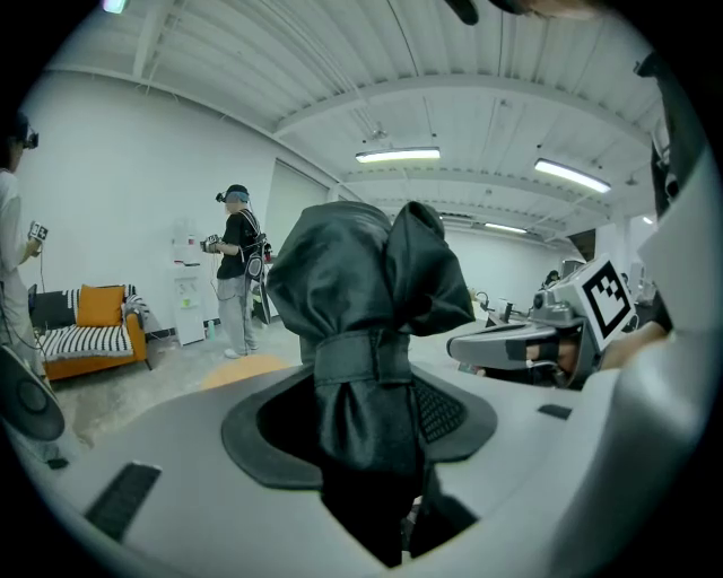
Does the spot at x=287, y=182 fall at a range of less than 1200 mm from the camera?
No

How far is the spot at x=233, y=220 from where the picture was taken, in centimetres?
The spot at x=233, y=220 sits about 108.2 cm away.

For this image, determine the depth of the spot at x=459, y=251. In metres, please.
Looks like 4.509 m.

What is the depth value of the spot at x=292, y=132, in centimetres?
Somewhere near 185.7 cm.

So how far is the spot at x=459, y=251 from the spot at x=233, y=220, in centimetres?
That's roughly 520.9 cm.

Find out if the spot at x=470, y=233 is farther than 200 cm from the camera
Yes

